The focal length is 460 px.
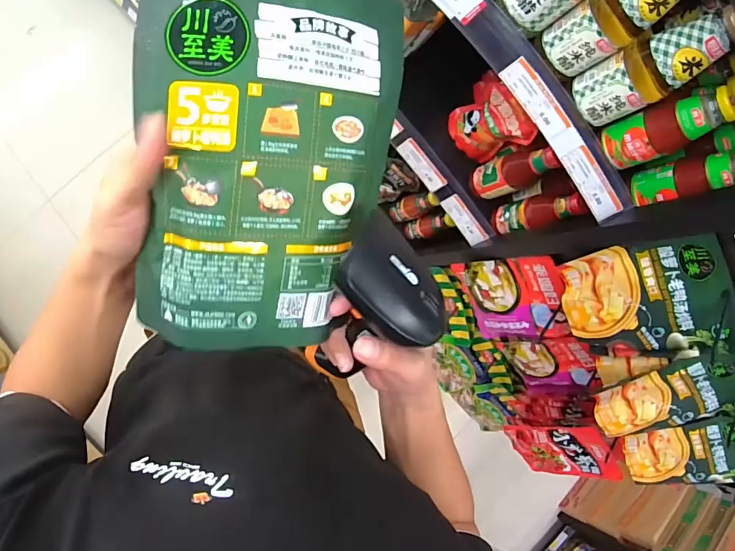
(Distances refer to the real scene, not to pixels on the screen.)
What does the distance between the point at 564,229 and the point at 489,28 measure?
11.82 inches

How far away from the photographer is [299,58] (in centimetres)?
25.3

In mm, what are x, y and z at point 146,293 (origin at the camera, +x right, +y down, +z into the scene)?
(-144, 14, 277)

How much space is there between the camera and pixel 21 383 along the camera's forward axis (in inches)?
11.59

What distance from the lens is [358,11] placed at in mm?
270

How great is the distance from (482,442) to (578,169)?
5.555 ft

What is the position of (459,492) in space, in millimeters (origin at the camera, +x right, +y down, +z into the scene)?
(107, 225, 439)

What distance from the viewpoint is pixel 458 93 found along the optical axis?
1.15 m

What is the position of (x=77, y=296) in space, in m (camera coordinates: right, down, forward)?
(-0.206, 0.019, 0.282)

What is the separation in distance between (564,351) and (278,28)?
2.243ft

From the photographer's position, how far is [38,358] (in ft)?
0.95

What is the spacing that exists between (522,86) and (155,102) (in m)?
0.39

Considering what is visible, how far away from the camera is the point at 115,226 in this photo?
0.25 metres

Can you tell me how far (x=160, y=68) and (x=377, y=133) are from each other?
0.491 feet

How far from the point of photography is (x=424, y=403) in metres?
0.40

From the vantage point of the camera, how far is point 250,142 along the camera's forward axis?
0.827 feet

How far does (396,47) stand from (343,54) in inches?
1.90

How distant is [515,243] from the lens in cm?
70.1
